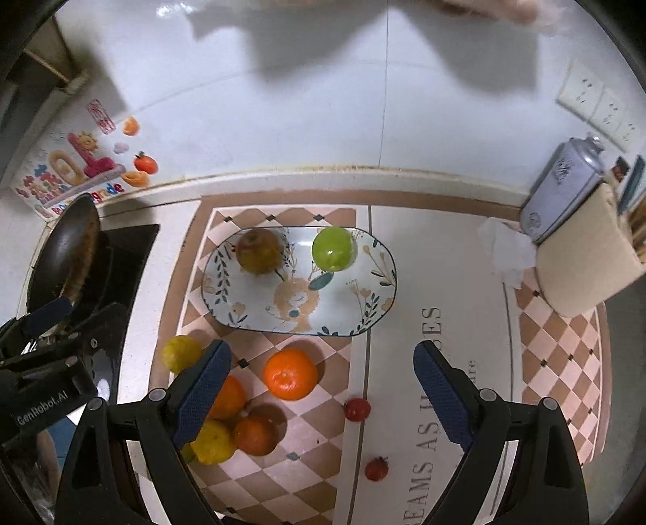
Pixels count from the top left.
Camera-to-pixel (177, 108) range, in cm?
27.1
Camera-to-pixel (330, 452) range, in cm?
25.8
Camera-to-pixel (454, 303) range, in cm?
32.4
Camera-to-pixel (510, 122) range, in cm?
23.7
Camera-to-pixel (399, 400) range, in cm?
27.9
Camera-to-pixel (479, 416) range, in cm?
6.0
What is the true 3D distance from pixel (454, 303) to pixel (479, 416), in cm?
29.9
